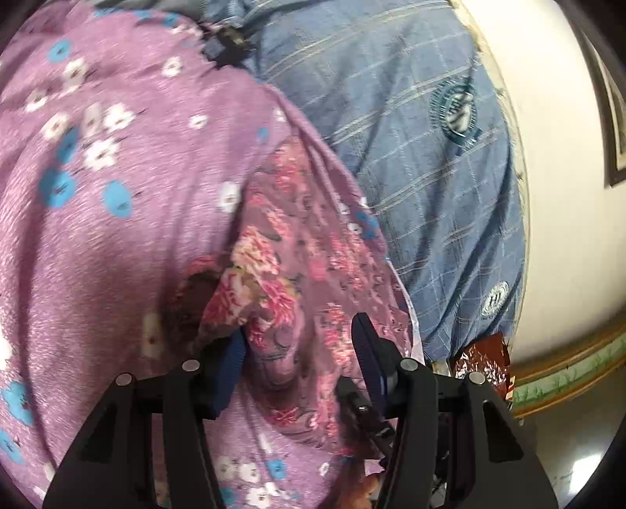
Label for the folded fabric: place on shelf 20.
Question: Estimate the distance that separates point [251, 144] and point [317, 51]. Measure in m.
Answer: Roughly 0.254 metres

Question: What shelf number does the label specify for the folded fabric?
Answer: Shelf 20.

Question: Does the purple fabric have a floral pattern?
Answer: Yes, it does.

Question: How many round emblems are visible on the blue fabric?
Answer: Two emblems.

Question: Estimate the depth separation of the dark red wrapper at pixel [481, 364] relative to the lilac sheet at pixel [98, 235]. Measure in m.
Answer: Roughly 0.495 metres

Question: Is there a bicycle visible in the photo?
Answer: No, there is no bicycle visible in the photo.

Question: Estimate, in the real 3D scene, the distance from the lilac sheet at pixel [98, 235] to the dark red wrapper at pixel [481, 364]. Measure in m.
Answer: Roughly 0.925 metres

